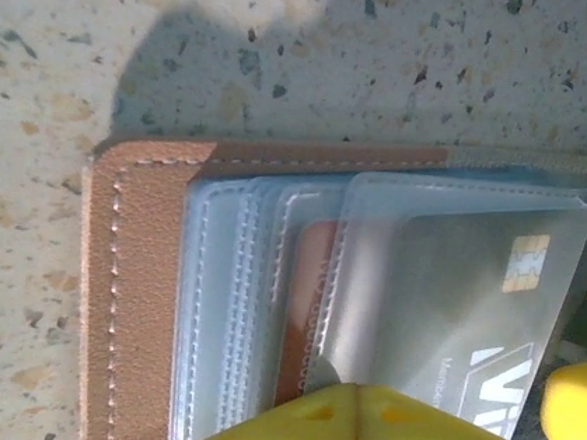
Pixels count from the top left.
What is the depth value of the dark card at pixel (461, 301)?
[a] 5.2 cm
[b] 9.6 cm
[b]
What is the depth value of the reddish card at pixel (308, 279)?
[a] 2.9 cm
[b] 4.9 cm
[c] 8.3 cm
[c]
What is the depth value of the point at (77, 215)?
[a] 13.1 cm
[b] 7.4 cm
[b]
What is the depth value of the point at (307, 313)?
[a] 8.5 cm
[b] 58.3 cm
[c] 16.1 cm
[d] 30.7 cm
[a]
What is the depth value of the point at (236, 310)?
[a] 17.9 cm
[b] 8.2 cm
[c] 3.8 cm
[b]
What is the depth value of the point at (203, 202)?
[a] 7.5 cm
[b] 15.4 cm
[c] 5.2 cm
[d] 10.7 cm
[a]
